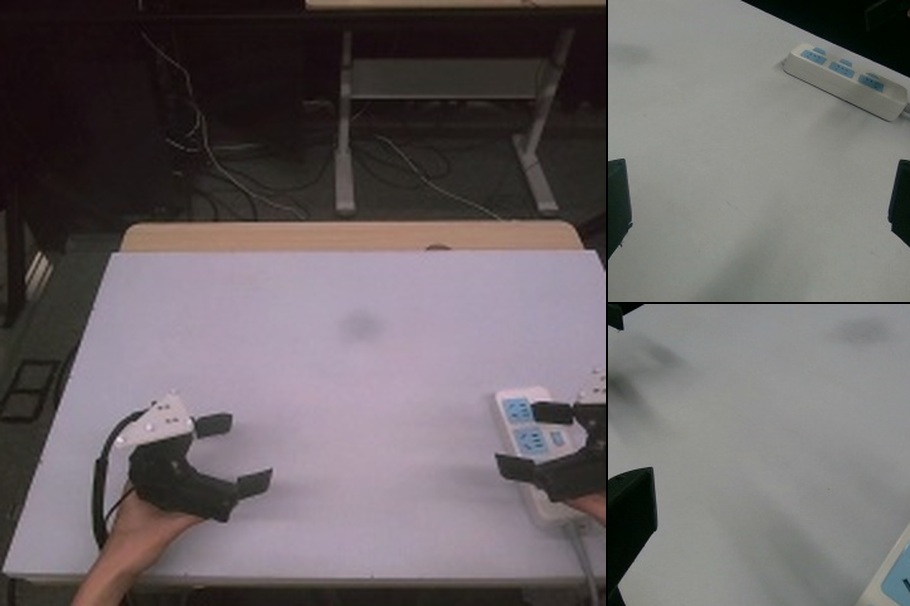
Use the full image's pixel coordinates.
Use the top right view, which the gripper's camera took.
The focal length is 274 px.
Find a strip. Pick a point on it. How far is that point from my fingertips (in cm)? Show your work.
Where the fingertips would meet: at (757, 169), depth ≈ 11.4 cm
Strip: at (845, 78), depth ≈ 35.5 cm
Ahead = object depth - fingertip depth = 35.5 - 11.4 = 24.1 cm
Right of the fingertips ≈ 13.5 cm
Down from the fingertips ≈ -10.2 cm
Total distance = sqrt(ahead^2 + right^2 + down^2) = sqrt(24.1^2 + 13.5^2 + (-10.2)^2) = 29.4 cm
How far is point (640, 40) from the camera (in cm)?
34.4
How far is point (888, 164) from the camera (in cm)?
28.8
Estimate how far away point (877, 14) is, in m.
0.311
